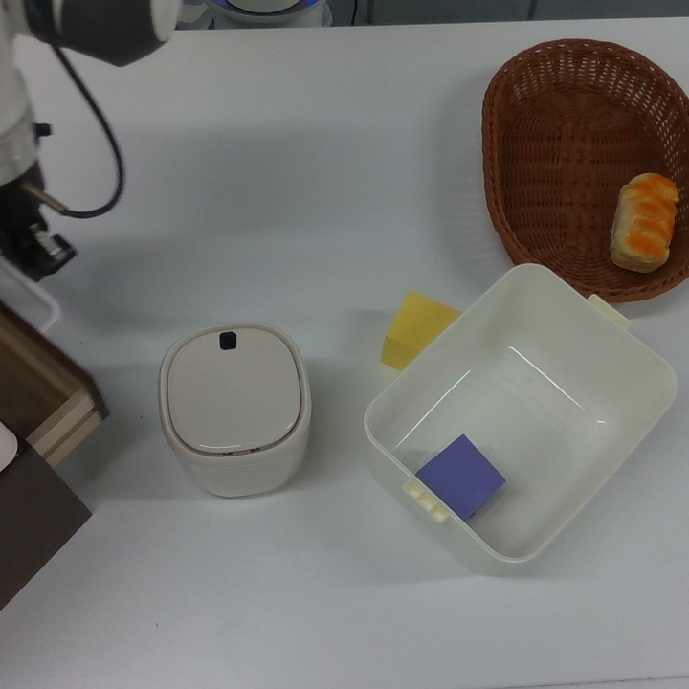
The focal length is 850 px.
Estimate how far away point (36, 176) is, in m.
0.657
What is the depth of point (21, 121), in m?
0.593
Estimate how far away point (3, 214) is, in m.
0.653
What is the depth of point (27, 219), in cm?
67.4
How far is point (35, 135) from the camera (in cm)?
62.5
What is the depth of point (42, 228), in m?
0.696
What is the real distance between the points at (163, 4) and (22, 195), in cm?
18.7
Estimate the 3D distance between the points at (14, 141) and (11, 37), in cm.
7.3
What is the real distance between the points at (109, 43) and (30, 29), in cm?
6.1
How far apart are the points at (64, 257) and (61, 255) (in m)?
0.003
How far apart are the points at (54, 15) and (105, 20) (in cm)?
3.7
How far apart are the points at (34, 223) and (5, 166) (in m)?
0.084
